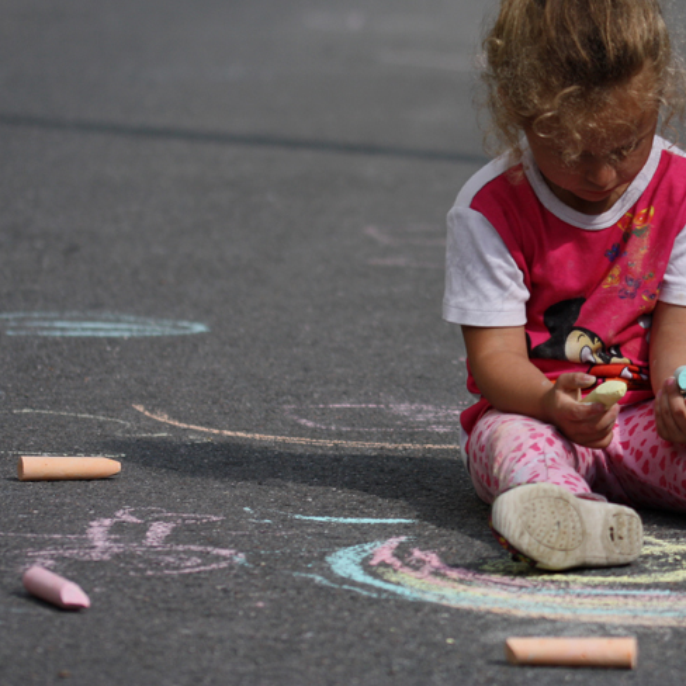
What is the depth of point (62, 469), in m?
3.311
